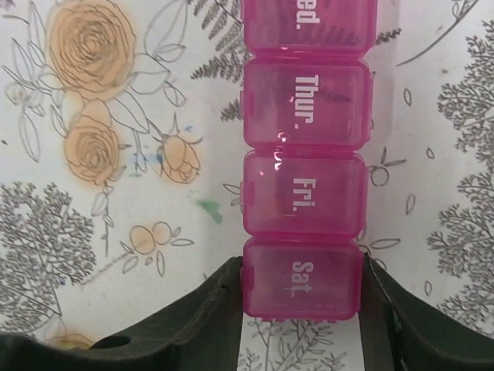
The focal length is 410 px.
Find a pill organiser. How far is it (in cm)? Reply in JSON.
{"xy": [292, 279], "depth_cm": 13.4}
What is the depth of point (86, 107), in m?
0.166
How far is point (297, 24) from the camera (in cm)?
12.2
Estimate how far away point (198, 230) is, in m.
0.166
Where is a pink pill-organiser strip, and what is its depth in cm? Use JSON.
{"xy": [309, 10], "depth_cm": 12.1}
